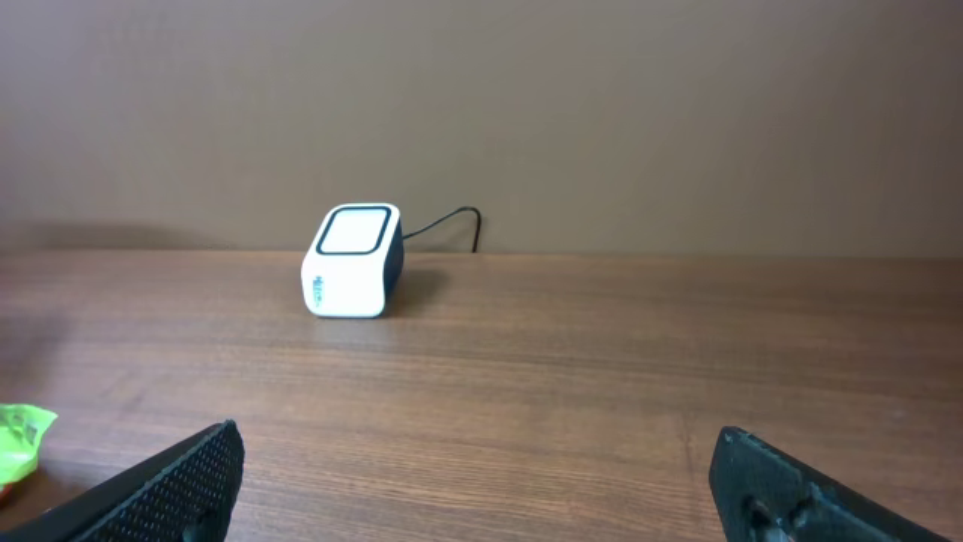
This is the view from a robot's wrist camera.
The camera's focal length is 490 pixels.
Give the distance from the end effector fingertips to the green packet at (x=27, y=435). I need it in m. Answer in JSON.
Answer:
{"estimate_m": 0.370}
